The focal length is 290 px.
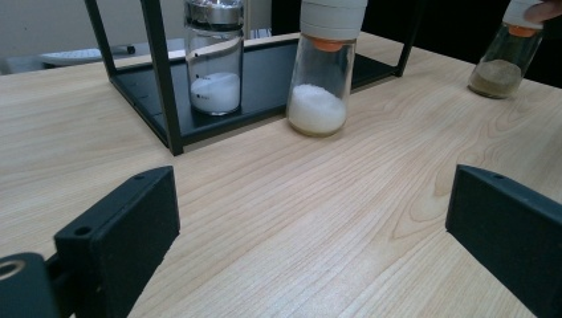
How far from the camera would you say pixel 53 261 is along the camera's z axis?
58 millimetres

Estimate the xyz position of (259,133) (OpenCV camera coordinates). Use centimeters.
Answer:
(-2.3, -2.8, 30.5)

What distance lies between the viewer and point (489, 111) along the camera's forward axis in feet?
1.287

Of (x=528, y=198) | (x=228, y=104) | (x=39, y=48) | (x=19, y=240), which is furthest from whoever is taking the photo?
(x=39, y=48)

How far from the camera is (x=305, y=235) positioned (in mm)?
202

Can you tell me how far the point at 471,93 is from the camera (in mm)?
444

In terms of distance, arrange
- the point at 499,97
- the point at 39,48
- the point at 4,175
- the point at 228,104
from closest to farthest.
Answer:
the point at 4,175 < the point at 228,104 < the point at 499,97 < the point at 39,48

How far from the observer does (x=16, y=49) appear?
1191mm

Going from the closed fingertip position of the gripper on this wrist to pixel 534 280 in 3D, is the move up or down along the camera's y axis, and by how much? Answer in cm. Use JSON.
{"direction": "down", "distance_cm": 2.2}

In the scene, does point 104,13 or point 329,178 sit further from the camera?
point 104,13

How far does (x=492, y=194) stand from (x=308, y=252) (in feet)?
0.420

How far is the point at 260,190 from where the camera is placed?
23.5cm

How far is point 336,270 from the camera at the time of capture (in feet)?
0.592

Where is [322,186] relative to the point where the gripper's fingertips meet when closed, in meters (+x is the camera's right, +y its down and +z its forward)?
(0.026, 0.015, 0.131)

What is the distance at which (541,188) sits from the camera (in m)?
0.264

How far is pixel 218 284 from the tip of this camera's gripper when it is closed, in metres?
0.097

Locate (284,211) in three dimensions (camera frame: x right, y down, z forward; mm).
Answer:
(2, 39, 218)

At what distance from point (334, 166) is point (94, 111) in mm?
266

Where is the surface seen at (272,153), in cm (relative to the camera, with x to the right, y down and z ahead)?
(-0.8, -0.6, 27.8)

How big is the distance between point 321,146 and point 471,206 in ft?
0.683

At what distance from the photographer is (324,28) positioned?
24.2 centimetres

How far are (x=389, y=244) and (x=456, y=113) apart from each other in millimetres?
270

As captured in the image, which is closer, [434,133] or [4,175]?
[4,175]

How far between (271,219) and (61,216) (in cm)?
14.6

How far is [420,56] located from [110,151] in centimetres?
59.3

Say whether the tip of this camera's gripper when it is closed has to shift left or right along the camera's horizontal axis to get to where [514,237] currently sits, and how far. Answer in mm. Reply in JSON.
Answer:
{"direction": "right", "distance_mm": 51}

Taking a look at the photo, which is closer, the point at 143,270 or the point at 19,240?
the point at 143,270
